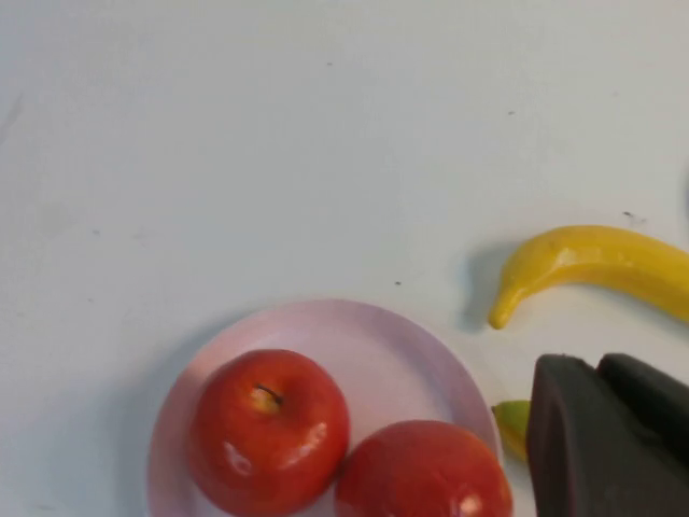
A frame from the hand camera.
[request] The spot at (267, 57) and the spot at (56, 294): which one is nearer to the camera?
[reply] spot at (56, 294)
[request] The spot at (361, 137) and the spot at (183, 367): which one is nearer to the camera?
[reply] spot at (183, 367)
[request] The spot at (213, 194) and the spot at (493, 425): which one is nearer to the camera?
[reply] spot at (493, 425)
